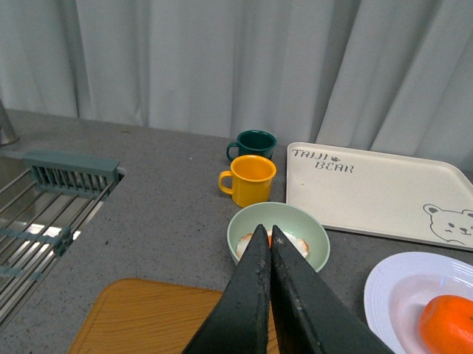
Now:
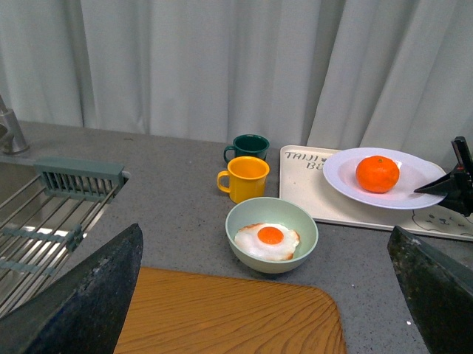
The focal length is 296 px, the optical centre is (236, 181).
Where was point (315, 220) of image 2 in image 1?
[324, 227]
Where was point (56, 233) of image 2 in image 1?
[46, 232]
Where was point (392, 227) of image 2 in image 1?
[408, 237]
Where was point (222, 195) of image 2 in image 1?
[224, 197]
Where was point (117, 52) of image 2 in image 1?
[113, 38]
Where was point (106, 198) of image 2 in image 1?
[101, 195]
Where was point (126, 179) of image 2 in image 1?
[122, 176]
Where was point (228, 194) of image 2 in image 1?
[231, 195]
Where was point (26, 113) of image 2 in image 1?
[17, 102]
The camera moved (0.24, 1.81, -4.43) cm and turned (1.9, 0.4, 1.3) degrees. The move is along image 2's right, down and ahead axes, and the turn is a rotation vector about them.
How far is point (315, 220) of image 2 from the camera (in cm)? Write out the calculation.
In image 1: (324, 227)
Lens distortion: small
With the camera's turn undone = (324, 227) rotated by (-1.9, -0.4, -1.3) degrees = (323, 235)
Shift in y = 235 - 220 = 15 px
Pixels from centre = 235 - 181 = 54 px
Depth = (focal length * move down - pixels from centre * move ahead) / shift = (296 * 1.81 - 54 * (-4.43)) / 15 = (535.76 - (-239.22)) / 15 = 774.98 / 15 = 51.7 cm
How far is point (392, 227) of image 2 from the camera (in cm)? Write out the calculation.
In image 1: (408, 237)
Lens distortion: small
With the camera's turn undone = (408, 237) rotated by (-1.9, -0.4, -1.3) degrees = (408, 243)
Shift in x = 408 - 392 = 16 px
Pixels from centre = 408 - 236 = 172 px
Depth = (focal length * move right - pixels from centre * move ahead) / shift = (296 * 0.24 - 172 * (-4.43)) / 16 = (71.04 - (-761.96)) / 16 = 833 / 16 = 52.1 cm
